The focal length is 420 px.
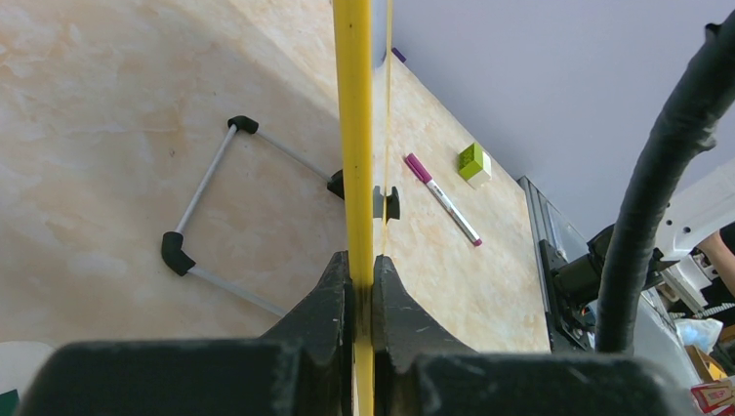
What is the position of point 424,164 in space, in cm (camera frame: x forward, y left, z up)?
(56.1, -7.5, 5.7)

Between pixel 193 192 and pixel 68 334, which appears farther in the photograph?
pixel 193 192

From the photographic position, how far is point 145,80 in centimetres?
29.9

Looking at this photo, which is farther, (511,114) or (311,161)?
(511,114)

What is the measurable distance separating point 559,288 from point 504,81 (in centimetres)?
40.3

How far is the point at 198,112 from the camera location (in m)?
0.32

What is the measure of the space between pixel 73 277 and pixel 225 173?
127 mm

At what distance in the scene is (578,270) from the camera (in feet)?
1.97

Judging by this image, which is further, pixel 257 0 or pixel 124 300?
pixel 257 0

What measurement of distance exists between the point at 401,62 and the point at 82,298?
0.66 meters

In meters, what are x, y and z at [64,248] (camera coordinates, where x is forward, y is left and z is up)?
(0.199, 0.146, -0.020)

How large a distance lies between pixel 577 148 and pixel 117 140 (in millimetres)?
820

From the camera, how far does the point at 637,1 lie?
0.69 metres

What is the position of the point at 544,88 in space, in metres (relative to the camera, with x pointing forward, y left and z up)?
(0.792, -0.330, 0.224)

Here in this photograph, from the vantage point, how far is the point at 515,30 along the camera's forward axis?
74.9cm

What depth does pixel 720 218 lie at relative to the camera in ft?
1.54

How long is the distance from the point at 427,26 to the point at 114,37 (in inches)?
23.38

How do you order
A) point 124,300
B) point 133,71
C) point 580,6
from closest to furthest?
1. point 124,300
2. point 133,71
3. point 580,6

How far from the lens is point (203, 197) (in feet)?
0.90

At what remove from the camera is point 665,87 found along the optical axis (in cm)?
75.0

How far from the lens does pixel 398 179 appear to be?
1.594ft

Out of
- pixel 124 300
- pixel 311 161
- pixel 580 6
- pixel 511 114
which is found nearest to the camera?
pixel 124 300

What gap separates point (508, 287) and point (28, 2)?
0.53 m
